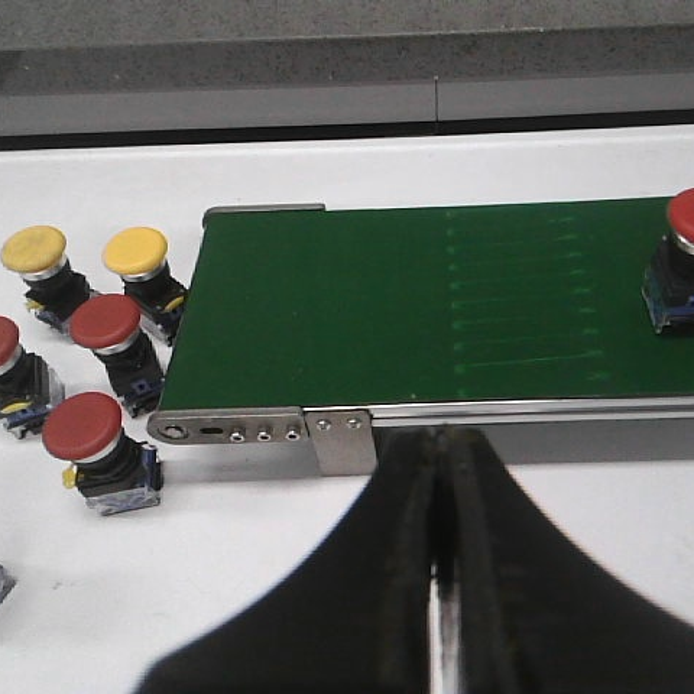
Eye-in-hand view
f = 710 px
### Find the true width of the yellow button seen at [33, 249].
3.6 centimetres

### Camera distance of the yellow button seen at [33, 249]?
43.5 centimetres

